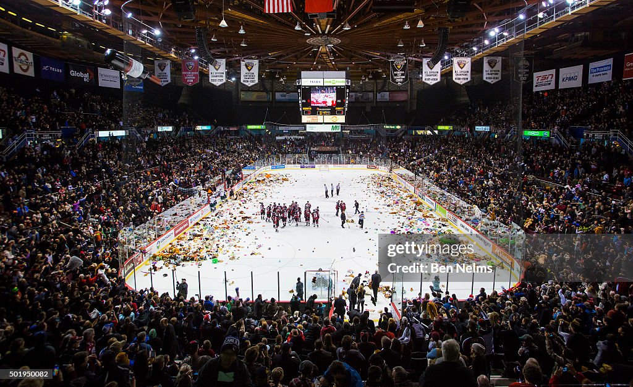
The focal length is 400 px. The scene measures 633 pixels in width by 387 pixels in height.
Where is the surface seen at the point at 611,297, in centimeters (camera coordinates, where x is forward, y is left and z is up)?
(857, -638, -224)

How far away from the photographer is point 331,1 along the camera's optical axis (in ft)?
37.5

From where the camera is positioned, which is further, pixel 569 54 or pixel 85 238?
pixel 569 54

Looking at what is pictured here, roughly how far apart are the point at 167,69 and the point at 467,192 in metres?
17.8

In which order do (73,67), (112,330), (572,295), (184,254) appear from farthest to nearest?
(73,67)
(184,254)
(572,295)
(112,330)

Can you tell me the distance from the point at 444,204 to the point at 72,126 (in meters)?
23.6

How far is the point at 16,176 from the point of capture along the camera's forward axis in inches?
645

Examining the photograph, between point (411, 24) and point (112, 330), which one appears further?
point (411, 24)

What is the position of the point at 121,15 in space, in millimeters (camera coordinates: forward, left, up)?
(17609, 8655, 7887)

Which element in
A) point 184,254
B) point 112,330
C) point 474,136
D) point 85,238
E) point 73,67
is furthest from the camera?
point 474,136

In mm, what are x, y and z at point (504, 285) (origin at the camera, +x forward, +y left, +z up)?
(12914, -6106, -2987)

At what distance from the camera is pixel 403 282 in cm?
1341

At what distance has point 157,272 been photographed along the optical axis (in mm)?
14562

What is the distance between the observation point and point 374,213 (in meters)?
23.9

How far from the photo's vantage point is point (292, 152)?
5288cm

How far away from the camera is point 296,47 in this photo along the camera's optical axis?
2792 centimetres

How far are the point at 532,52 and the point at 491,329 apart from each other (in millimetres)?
30164

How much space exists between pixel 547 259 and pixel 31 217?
16.6m

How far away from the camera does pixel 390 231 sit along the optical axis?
19984 mm

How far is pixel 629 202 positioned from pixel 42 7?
26491 mm

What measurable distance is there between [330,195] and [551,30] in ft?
56.4

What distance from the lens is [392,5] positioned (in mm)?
15883
